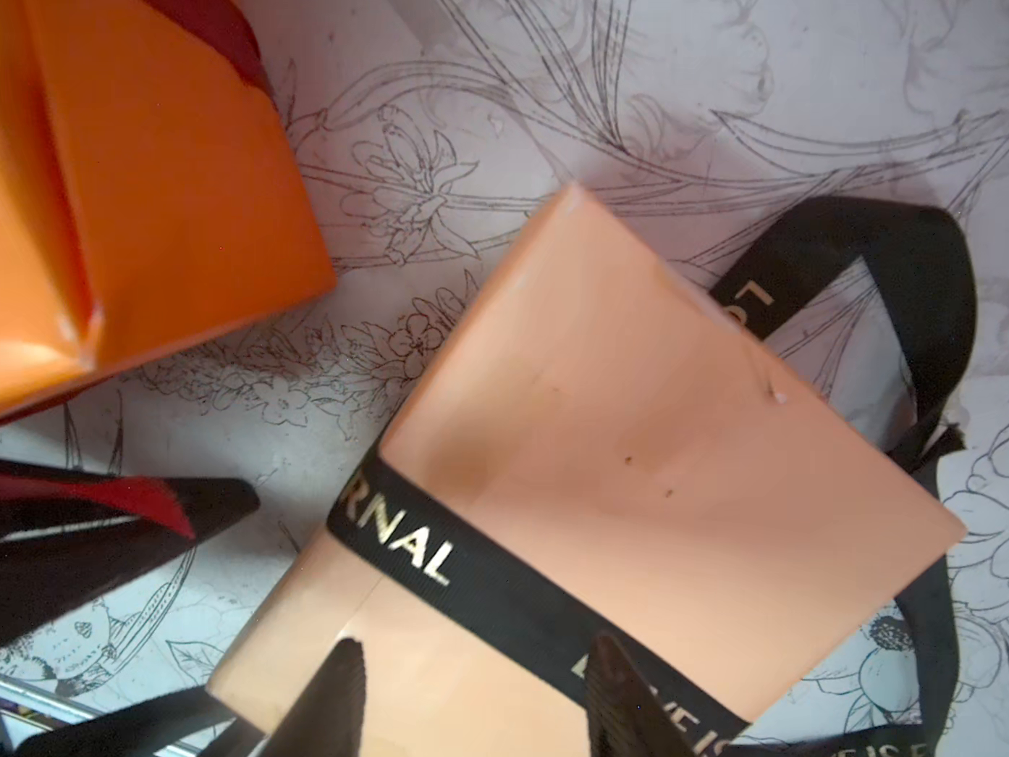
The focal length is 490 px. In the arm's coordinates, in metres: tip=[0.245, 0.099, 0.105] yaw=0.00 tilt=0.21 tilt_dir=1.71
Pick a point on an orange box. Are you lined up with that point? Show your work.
Orange box: at (17, 190)
Going straight down, the gripper lands at: (480, 564)
Gap right in the image ~ -0.059 m
Gap up in the image ~ 0.080 m
Image right, in the arm's axes = (cos(yaw), sin(yaw)) = (cos(0.00), sin(0.00)) = (1.000, 0.000)
Image up, in the arm's axes = (-sin(yaw), cos(yaw)) = (0.000, 1.000)
Move = gap right * image right + gap up * image up = -0.059 * (1.000, 0.000) + 0.080 * (0.000, 1.000) = (-0.059, 0.080) m
Target = tip + move = (0.245, 0.099) + (-0.059, 0.080) = (0.186, 0.179) m
Length of the move = sqrt((-0.059)**2 + 0.080**2) = 0.099 m
Lined up (within 0.02 m)? 0.099 >= 0.02, so no
